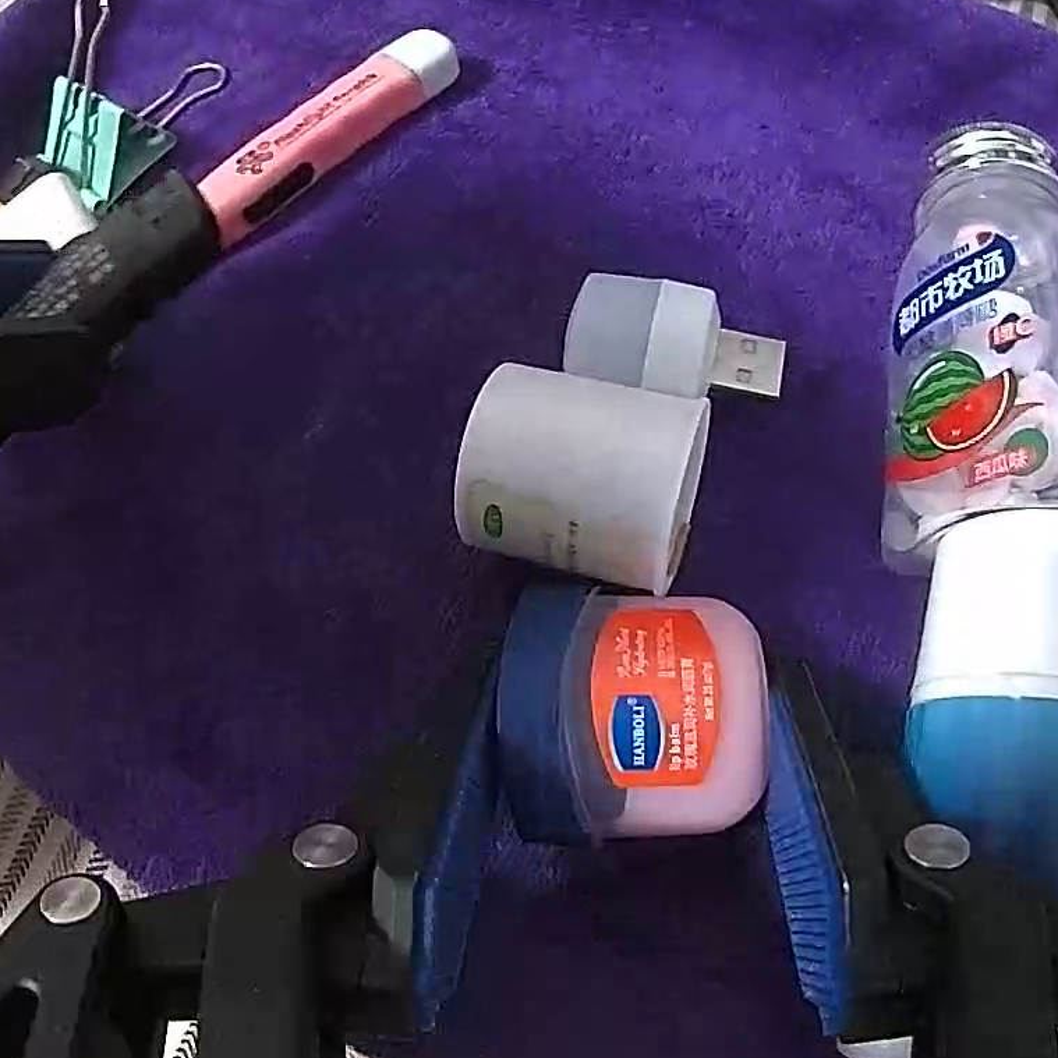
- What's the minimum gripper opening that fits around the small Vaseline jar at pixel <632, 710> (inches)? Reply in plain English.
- To fit around the small Vaseline jar at pixel <632, 710>, the fingers should spread 1.4 inches.
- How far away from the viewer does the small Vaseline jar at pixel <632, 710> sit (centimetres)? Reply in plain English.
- Along the camera's viewing axis, the small Vaseline jar at pixel <632, 710> is 10.5 centimetres out.
